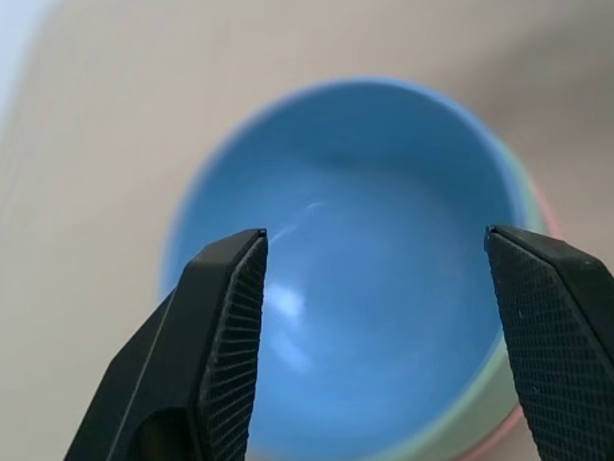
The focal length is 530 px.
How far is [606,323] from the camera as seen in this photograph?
0.215 feet

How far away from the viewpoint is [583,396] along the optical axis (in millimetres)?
66

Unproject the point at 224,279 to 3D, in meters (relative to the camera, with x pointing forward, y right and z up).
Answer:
(0.076, -0.012, -0.007)

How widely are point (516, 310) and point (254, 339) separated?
0.145 feet

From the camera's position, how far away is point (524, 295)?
0.085 meters

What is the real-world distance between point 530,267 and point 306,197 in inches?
6.18

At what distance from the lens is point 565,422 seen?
72 mm

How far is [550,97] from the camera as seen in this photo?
252mm

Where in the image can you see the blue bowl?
[347,264]

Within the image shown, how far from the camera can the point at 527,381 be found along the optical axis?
8.5 cm

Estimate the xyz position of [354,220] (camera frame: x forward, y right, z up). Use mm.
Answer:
(229, 21, 5)

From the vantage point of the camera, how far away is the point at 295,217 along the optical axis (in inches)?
9.24

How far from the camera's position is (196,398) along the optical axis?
6.2cm

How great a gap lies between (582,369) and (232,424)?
0.151 feet

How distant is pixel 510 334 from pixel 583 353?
0.088 ft
